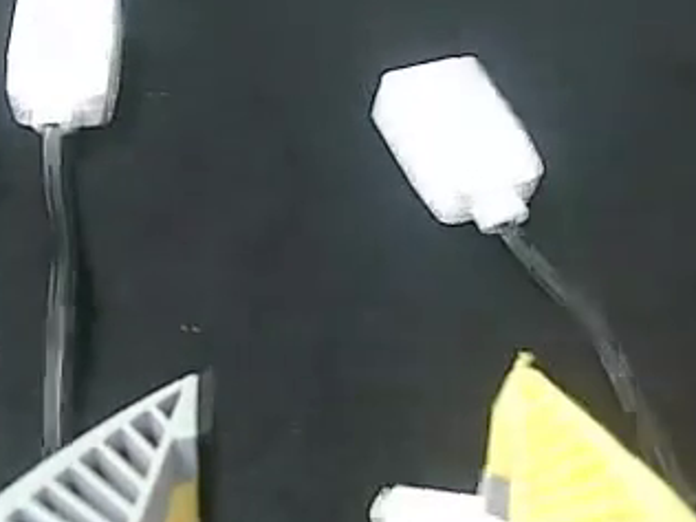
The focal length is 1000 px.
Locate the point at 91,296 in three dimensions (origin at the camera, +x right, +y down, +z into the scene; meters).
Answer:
(-0.071, 0.010, 0.273)

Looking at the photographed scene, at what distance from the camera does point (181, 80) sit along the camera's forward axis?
1.060ft

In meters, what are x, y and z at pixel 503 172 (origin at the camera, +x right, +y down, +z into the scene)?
(0.045, -0.026, 0.295)

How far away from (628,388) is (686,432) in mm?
17

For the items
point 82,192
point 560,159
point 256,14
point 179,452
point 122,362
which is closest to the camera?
point 179,452

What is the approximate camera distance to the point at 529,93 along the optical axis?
33.5 cm

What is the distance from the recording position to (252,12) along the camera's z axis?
346mm

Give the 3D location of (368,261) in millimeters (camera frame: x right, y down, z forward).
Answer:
(6, 0, 289)

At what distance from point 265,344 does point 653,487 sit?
0.171 m

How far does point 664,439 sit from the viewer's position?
0.873 ft

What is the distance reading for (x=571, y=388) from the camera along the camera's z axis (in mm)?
272

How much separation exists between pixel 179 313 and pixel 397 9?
0.145m

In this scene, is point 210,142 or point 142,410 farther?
point 210,142

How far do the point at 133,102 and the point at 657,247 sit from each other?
0.545ft

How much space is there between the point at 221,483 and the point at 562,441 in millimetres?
147

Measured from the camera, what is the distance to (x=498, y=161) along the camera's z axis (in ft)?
0.970

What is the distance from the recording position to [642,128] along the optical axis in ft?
1.082

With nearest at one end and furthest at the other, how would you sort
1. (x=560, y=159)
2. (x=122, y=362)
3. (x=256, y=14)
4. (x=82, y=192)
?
(x=122, y=362)
(x=82, y=192)
(x=560, y=159)
(x=256, y=14)

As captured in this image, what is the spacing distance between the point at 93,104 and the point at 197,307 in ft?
0.250

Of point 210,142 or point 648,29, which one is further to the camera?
point 648,29

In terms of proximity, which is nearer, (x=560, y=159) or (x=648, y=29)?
(x=560, y=159)

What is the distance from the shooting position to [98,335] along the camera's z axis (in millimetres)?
266

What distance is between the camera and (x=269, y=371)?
26.5cm
